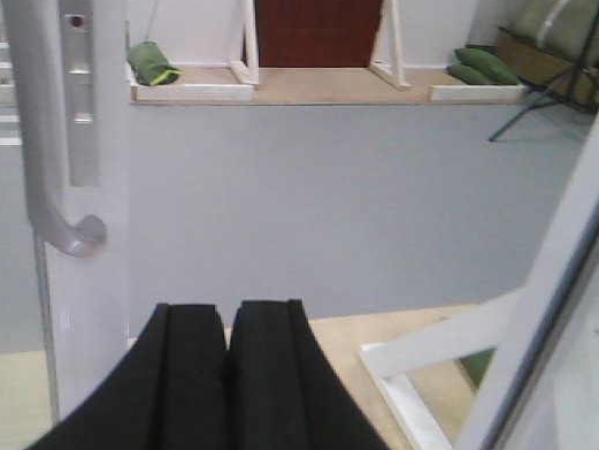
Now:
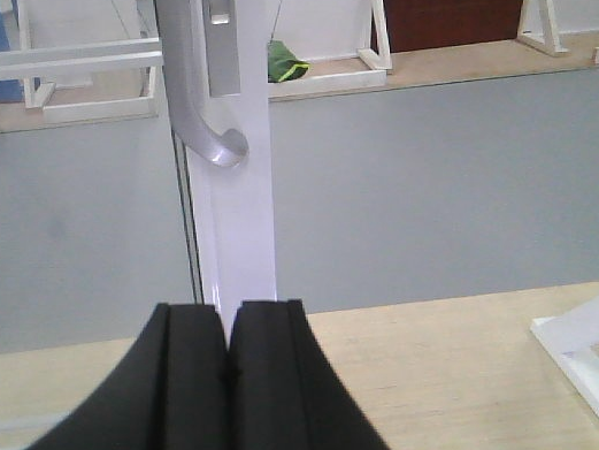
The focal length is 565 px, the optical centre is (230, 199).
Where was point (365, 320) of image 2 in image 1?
hidden
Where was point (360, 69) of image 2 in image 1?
[230, 81]
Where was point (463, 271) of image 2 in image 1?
[306, 293]
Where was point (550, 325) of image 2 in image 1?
[374, 350]
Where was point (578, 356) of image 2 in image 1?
[395, 381]
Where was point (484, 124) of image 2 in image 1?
[335, 149]
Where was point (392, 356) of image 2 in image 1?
hidden
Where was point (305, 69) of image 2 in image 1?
[177, 76]
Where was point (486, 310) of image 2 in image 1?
[322, 332]
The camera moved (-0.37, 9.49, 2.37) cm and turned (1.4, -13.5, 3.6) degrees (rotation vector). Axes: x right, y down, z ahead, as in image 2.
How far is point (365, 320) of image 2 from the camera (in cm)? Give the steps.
In image 1: hidden, so can't triangulate
Depth ≈ 135.4 cm
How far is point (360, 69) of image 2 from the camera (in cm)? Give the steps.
In image 1: (230, 81)
Lens distortion: small
Without the rotation = (230, 81) rotated by (-1.4, 13.5, -3.6) degrees = (358, 88)
Parallax in y = 88 − 69 = 19 px
Pixels from centre = 88 − 199 = -111 px
Depth = (focal length × move down − pixels from centre × move ahead) / parallax = (565 × 9.49 − (-111) × 2.37) / 19 = (5361.85 − (-263.07)) / 19 = 5624.92 / 19 = 296.0 cm
